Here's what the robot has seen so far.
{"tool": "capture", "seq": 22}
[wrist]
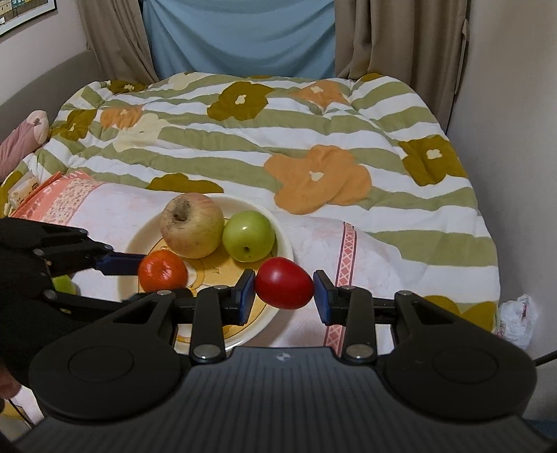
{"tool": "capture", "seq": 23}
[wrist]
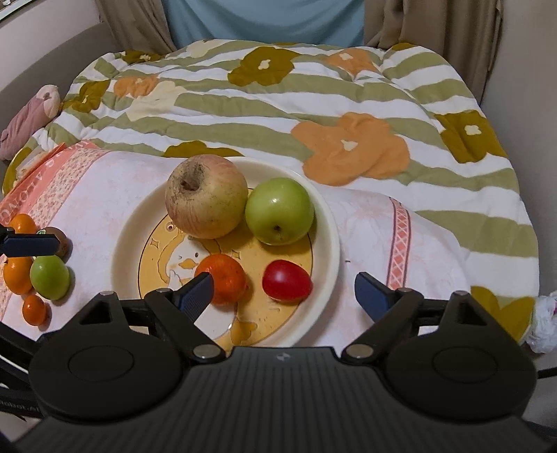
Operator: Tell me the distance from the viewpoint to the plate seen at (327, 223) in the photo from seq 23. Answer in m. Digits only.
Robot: 0.201
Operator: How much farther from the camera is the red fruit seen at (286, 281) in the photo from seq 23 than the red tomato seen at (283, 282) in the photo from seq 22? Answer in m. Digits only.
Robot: 0.049
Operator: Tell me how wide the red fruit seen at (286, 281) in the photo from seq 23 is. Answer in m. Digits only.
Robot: 0.037
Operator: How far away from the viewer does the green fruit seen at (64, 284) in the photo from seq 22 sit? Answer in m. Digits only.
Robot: 0.234
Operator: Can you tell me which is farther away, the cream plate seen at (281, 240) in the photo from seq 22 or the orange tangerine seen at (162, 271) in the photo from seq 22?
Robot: cream plate
